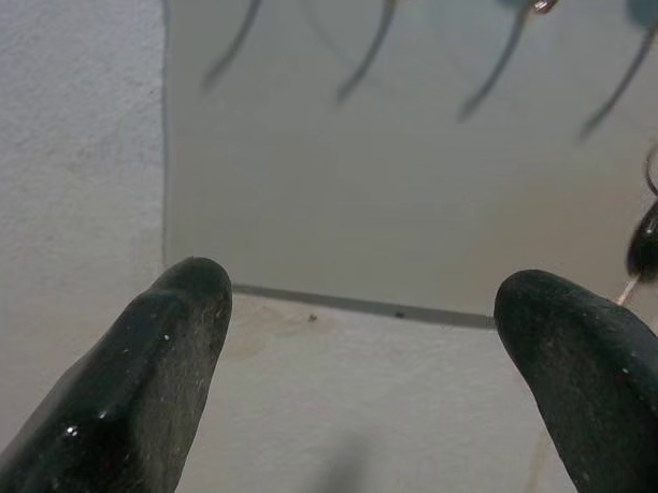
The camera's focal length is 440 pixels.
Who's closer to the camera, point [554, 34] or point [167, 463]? From the camera's viewpoint, the closer of point [554, 34] and point [167, 463] is point [167, 463].
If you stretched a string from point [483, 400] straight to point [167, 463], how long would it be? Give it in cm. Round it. The distance separating point [483, 400] and point [167, 463] is roughly 27 cm.
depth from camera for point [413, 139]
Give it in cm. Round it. In camera coordinates, point [413, 139] has a depth of 22 cm.
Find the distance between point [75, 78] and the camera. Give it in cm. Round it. Point [75, 78] has a depth from the camera of 22 cm.
